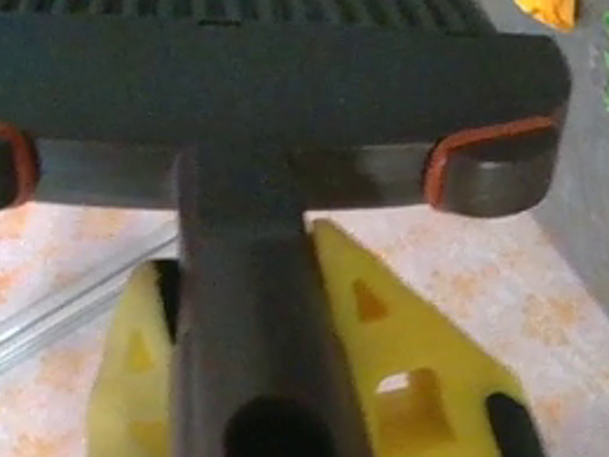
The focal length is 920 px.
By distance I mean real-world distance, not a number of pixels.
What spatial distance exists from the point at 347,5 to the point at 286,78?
3.2 centimetres

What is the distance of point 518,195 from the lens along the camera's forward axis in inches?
6.76

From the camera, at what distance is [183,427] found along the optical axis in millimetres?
101

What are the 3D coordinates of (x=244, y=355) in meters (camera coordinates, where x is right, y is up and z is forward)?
(-0.007, -0.015, 0.105)

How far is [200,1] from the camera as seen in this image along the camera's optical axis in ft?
0.60

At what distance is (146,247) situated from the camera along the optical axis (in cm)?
93.0

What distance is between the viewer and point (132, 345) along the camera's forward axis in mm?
123

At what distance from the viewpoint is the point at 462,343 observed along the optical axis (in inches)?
4.81

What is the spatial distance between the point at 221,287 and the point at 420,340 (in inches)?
1.08

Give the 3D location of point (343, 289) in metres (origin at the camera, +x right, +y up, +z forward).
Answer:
(0.005, -0.008, 0.124)

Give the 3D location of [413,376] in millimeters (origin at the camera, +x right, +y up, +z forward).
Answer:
(15, -20, 123)

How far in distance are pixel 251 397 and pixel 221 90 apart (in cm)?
7.8

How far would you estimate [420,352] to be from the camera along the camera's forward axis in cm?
12.1

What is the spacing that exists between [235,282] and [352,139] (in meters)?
0.05

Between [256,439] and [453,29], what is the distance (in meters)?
0.12

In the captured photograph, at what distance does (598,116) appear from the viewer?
569 millimetres

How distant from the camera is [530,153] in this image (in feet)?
0.55

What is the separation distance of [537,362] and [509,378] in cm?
72.6
